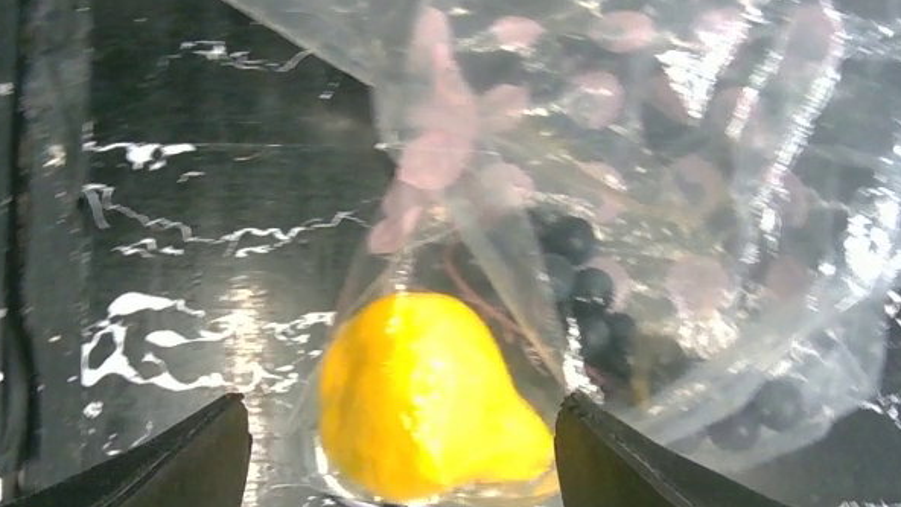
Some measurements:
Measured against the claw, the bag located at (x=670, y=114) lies right.
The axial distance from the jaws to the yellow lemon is twenty-eight millimetres.
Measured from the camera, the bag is two hundred eighty-two millimetres away.
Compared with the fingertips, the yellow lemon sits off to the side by ten millimetres to the right.
